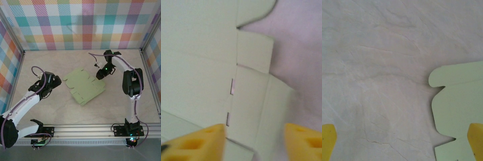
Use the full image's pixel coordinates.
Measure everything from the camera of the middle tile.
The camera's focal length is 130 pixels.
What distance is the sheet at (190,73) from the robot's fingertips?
Approximately 5.3 in.
